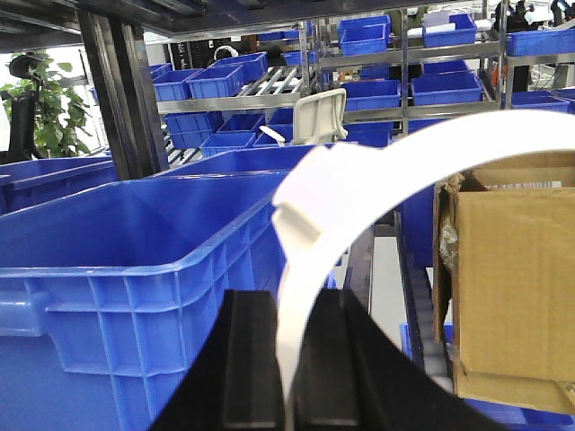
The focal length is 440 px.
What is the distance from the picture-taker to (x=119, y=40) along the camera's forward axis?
2.947 ft

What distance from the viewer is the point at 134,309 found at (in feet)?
1.034

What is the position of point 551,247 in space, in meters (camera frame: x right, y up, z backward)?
(0.210, -0.035, -0.354)

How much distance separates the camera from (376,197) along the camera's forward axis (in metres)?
0.094

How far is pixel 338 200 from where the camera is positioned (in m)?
0.097

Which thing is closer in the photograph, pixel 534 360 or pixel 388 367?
pixel 388 367

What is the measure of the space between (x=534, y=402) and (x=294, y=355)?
38.5cm

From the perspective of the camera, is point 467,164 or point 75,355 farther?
point 75,355

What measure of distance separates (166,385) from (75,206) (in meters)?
0.383

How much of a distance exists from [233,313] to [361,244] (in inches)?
28.08

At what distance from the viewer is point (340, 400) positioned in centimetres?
7.9

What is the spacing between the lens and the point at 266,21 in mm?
952

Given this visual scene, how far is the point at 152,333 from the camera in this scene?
0.324 metres

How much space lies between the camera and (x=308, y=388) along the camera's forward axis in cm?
8.1

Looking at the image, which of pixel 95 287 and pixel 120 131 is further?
pixel 120 131

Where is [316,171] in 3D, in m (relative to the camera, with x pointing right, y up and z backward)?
(0.007, 0.008, -0.103)

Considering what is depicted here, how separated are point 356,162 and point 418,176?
14mm

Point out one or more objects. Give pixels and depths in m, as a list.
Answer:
- matching white strap [359, 180]: 0.097 m
- cardboard box [512, 269]: 0.369 m
